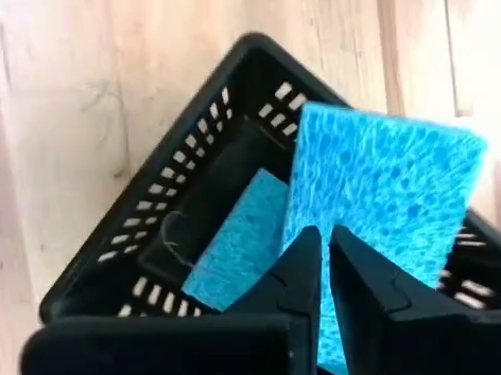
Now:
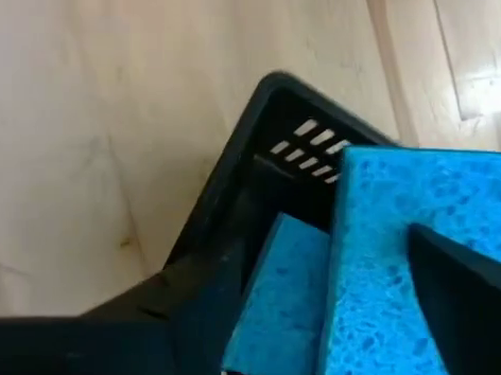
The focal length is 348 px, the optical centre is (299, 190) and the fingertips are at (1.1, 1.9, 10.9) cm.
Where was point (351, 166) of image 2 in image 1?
[303, 117]
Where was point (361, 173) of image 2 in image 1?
[310, 124]
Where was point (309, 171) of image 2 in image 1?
[292, 137]
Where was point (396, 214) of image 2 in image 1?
[341, 169]
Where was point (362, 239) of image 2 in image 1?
[307, 188]
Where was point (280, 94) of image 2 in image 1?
[257, 54]
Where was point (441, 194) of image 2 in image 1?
[386, 154]
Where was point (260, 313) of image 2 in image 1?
[224, 251]
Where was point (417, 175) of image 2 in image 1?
[363, 132]
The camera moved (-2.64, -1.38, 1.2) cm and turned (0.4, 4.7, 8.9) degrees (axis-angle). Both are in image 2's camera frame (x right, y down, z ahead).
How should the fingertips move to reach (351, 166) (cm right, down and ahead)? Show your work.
Same point in image 1: (303, 117)
Lens distortion: small
With the camera's turn undone = (303, 117) rotated by (-0.4, -4.7, -8.9) degrees = (263, 122)
Disparity in x = 263 - 351 = -88 px
Pixels from centre = 263 - 299 = -36 px
Depth = (focal length * move right - pixels from centre * move ahead) / disparity = (348 * (-2.64) - (-36) * 1.2) / (-88) = (-918.72 - (-43.2)) / (-88) = -875.52 / (-88) = 9.9 cm
Right of the camera = (x - centre x) * depth / focal length = (351 - 299) * 9.9 / 348 = 1.5 cm
Down from the camera = (y - centre y) * depth / focal length = (166 - 190) * 9.9 / 348 = -0.7 cm
Offset = (right, down, depth) - fingertips = (1.5, -0.7, 9.9) - (1.1, 1.9, 10.9) = (0.4, -2.6, -1.0) cm
Between the fingers? no
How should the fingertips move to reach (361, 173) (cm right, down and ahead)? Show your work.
Same point in image 1: (310, 124)
Lens distortion: small
With the camera's turn undone = (310, 124) rotated by (-0.4, -4.7, -8.9) degrees = (271, 128)
Disparity in x = 271 - 361 = -90 px
Pixels from centre = 271 - 299 = -28 px
Depth = (focal length * move right - pixels from centre * move ahead) / disparity = (348 * (-2.64) - (-28) * 1.2) / (-90) = (-918.72 - (-33.6)) / (-90) = -885.12 / (-90) = 9.8 cm
Right of the camera = (x - centre x) * depth / focal length = (361 - 299) * 9.8 / 348 = 1.7 cm
Down from the camera = (y - centre y) * depth / focal length = (173 - 190) * 9.8 / 348 = -0.5 cm
Offset = (right, down, depth) - fingertips = (1.7, -0.5, 9.8) - (1.1, 1.9, 10.9) = (0.6, -2.4, -1.1) cm
Between the fingers? no
